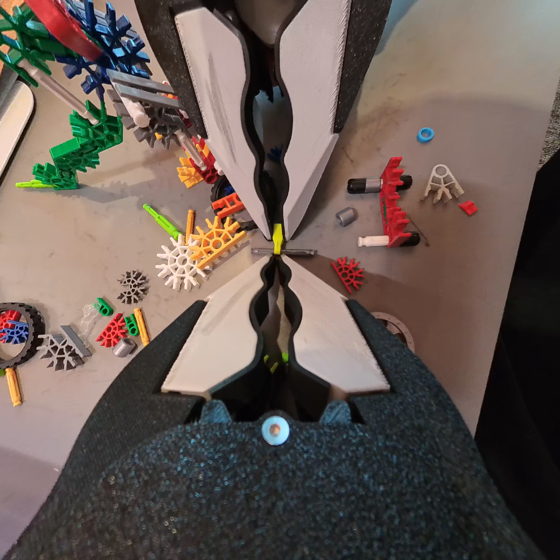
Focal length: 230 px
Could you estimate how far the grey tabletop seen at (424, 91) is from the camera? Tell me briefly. Maybe 16 cm.
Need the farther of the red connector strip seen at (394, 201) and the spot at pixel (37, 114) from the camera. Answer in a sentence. The spot at pixel (37, 114) is the more distant one.
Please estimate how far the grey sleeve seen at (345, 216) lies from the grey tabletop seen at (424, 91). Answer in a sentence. It comes to 11 cm.
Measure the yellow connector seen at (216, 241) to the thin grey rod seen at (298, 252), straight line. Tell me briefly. ~5 cm
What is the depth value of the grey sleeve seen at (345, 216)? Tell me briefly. 15 cm, roughly.
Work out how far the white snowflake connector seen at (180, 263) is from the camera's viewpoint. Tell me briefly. About 16 cm.
